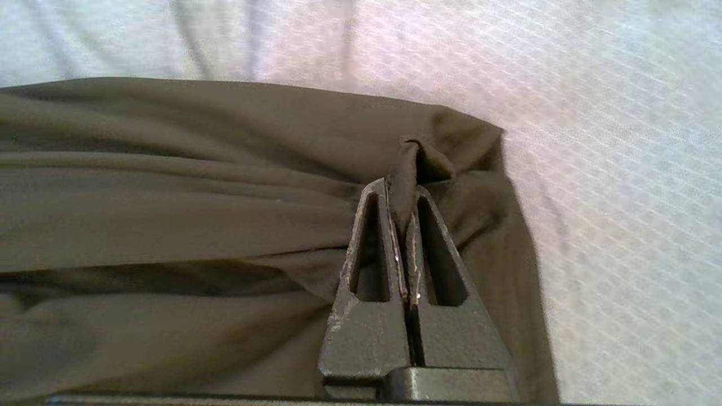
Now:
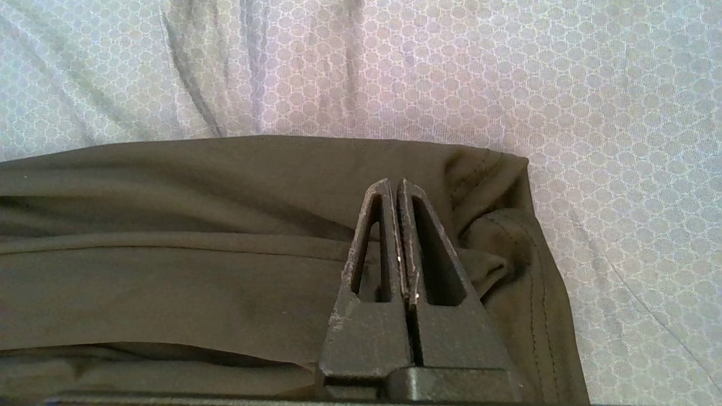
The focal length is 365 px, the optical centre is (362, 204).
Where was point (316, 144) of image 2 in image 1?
[310, 92]
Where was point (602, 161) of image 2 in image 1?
[565, 140]
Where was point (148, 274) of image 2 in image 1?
[121, 197]
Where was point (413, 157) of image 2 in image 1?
[401, 109]
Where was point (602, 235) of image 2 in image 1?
[567, 205]
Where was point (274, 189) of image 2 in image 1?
[264, 126]
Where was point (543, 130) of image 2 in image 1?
[516, 109]
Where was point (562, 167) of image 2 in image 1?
[531, 142]
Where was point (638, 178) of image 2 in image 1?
[596, 157]
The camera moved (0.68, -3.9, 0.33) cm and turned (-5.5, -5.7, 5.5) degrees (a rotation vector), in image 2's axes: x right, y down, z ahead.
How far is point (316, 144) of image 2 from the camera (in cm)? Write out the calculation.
In image 1: (310, 92)
Lens distortion: small
With the camera's turn undone = (310, 92) rotated by (5.5, 5.7, -5.5) degrees = (333, 58)
Shift in y = 58 - 144 = -86 px
Pixels from centre = 58 - 204 = -146 px
Depth = (focal length × move down - pixels from centre × move ahead) / shift = (365 × (-3.9) - (-146) × 0.33) / (-86) = (-1423.5 - (-48.18)) / (-86) = -1375.32 / (-86) = 16.0 cm
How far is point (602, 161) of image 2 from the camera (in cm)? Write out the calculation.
In image 1: (565, 140)
Lens distortion: small
With the camera's turn undone = (565, 140) rotated by (5.5, 5.7, -5.5) degrees = (612, 75)
Shift in y = 75 - 161 = -86 px
Pixels from centre = 75 - 204 = -129 px
Depth = (focal length × move down - pixels from centre × move ahead) / shift = (365 × (-3.9) - (-129) × 0.33) / (-86) = (-1423.5 - (-42.57)) / (-86) = -1380.93 / (-86) = 16.1 cm
